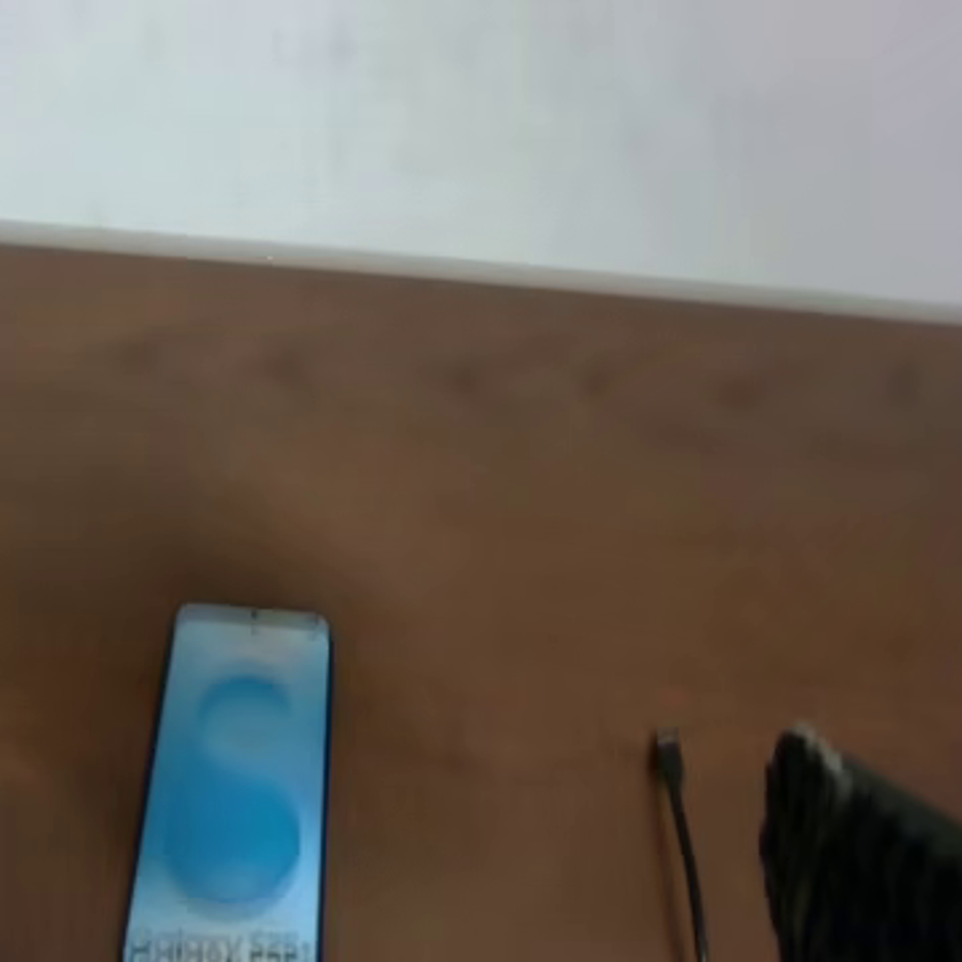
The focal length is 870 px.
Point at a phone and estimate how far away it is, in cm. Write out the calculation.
Position in the image: (236, 803)
Edges: (150, 782), (324, 790)
Span in pixels = √((324 − 150)² + (790 − 782)²) = 174 px
Real span ≈ 7.2 cm
Distance = focal length × real span ÷ span in pixels = 870 × 7.2 ÷ 174 = 36.0 cm
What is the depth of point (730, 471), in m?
0.540
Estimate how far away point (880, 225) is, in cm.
60.2
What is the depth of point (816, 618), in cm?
47.9
